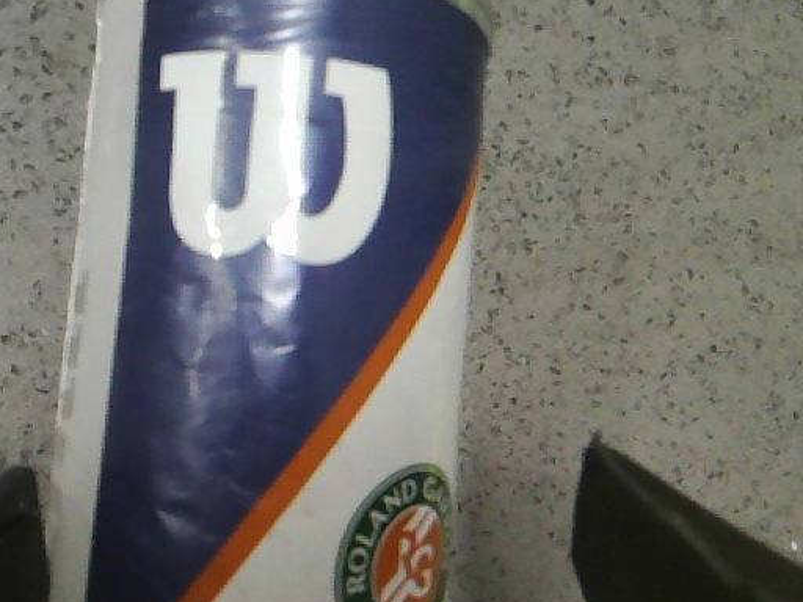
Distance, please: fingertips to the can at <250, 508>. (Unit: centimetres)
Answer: 2.9 cm.
